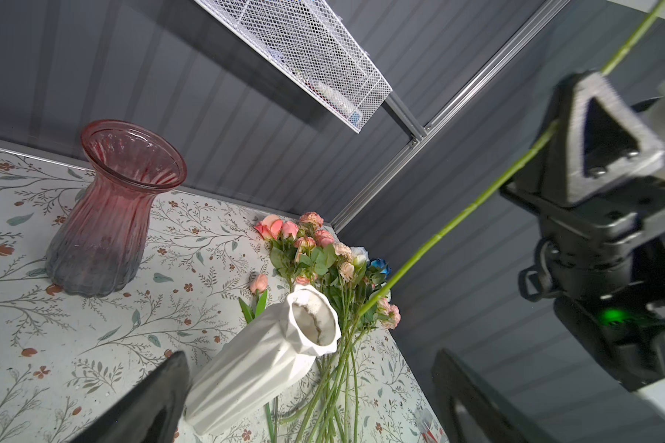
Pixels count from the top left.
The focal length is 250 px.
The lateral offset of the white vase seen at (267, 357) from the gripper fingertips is 41 millimeters left.
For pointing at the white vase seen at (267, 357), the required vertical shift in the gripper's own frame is down.
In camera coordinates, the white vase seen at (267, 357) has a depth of 247 millimeters.
